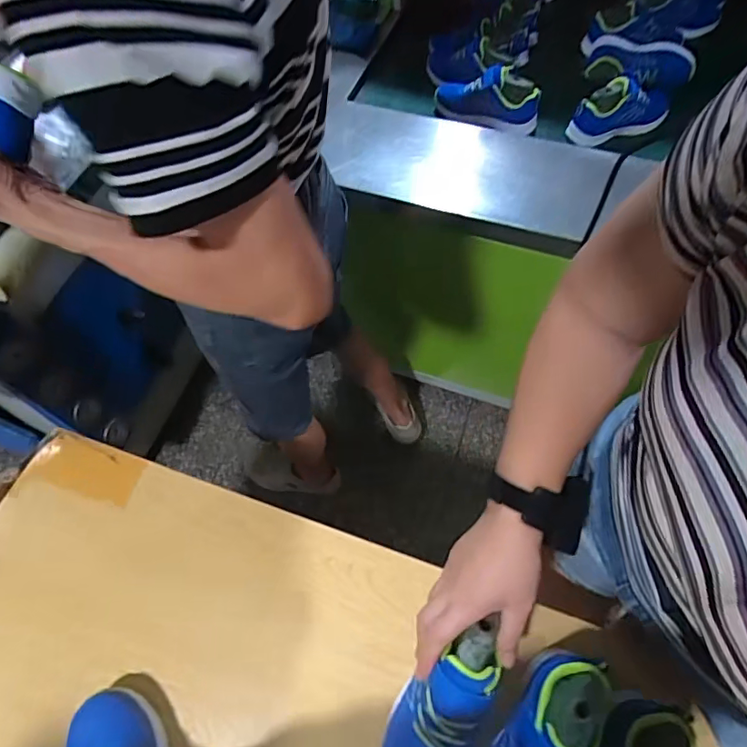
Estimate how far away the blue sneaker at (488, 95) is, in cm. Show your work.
Edges: (436, 87), (538, 109)
Real size across the line of sight ≈ 20.2 cm
Size in the image = √((538 - 436)² + (109 - 87)²) = 104 px
Focal length ≈ 520 px
Distance from the camera = focal length · real size / size in the image = 520 · 20.2 / 104 = 101.0 cm
